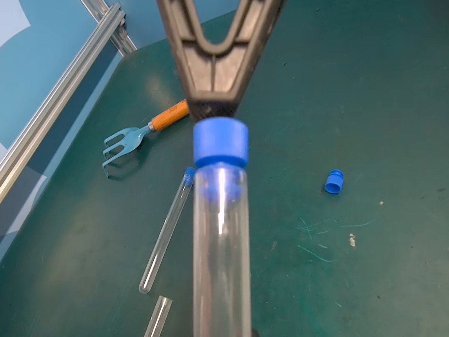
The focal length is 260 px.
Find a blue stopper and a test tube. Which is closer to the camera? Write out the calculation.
Blue stopper: at (213, 130), depth ≈ 7.3 cm
Test tube: at (169, 225), depth ≈ 33.3 cm
Compare the depths: 7.3 < 33.3
Closer to the camera: blue stopper
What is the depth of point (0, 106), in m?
0.47
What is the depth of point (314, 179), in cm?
27.9
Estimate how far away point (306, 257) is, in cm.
24.3
